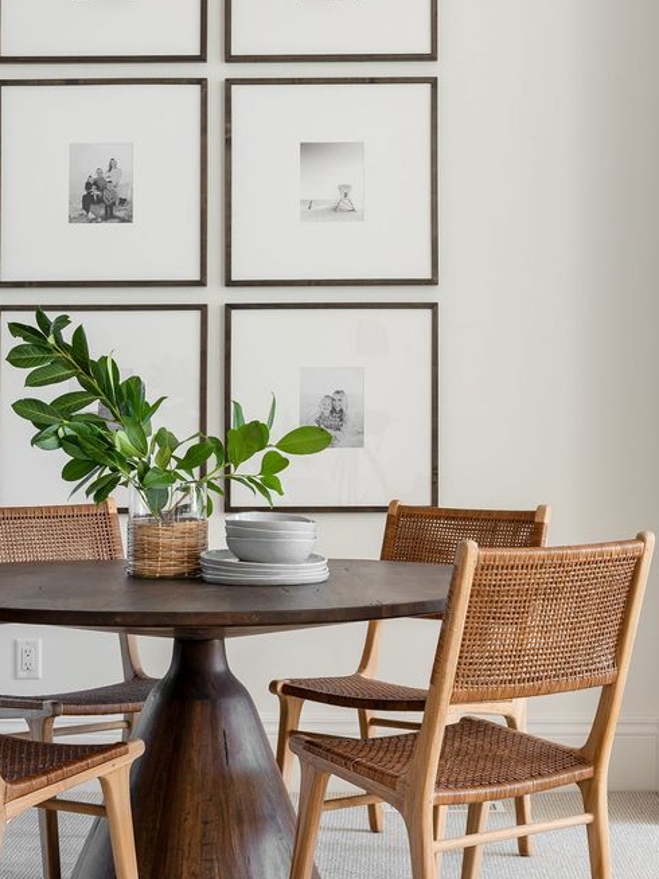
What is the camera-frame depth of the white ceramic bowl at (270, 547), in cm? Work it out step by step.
Edges: (227, 549), (314, 548)
True size across the view ≈ 17.0 cm
Size in the image = √((314 - 227)² + (549 - 548)²) = 87 px
Focal length ≈ 1360 px
Distance from the camera = focal length × true size / size in the image = 1360 × 17.0 / 87 = 265.7 cm
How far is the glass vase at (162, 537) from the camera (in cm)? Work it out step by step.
Edges: (167, 488), (167, 579)
True size across the view ≈ 18.3 cm
Size in the image = 579 - 488 = 91 px
Distance from the camera = focal length × true size / size in the image = 1360 × 18.3 / 91 = 273.5 cm
